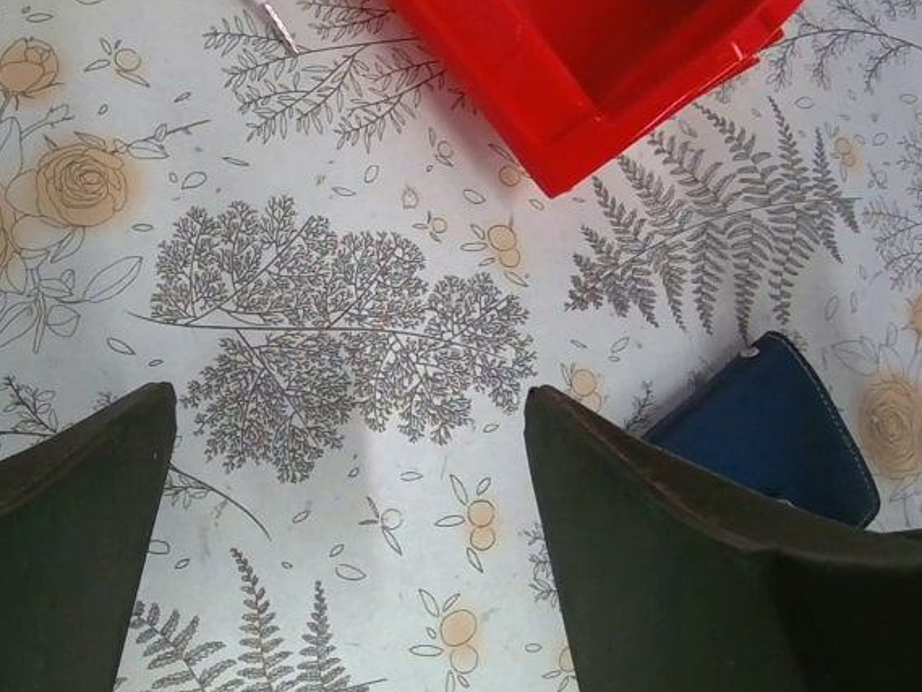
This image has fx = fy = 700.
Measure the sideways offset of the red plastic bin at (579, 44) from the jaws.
0.087 m to the right
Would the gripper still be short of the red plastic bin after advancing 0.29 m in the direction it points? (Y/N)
N
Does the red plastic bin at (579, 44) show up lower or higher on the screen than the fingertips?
higher
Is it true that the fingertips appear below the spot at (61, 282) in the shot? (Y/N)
Y
